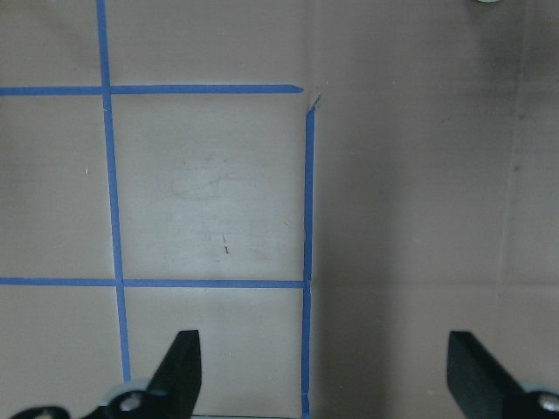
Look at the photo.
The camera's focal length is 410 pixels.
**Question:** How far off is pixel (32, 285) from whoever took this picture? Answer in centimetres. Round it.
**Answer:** 52 cm

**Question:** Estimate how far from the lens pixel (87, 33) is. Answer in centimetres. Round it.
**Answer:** 46 cm

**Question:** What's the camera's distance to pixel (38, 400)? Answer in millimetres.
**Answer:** 553 mm

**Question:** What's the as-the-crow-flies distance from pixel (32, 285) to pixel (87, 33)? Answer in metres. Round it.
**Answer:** 0.32 m

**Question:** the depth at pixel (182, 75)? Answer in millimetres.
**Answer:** 467 mm

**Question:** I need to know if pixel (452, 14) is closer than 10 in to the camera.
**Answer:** no

